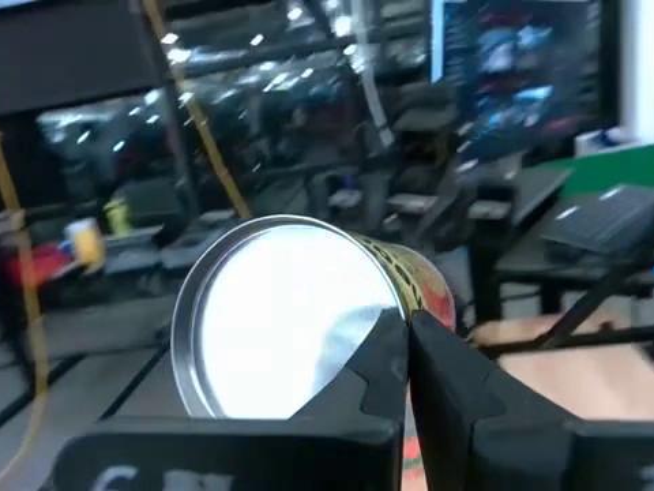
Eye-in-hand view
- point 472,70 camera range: 0.9 m
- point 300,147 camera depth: 3.3 m
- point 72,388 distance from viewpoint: 2.6 m
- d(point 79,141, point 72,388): 1.7 m
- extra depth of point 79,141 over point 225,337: 3.2 m
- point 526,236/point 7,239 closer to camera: point 526,236
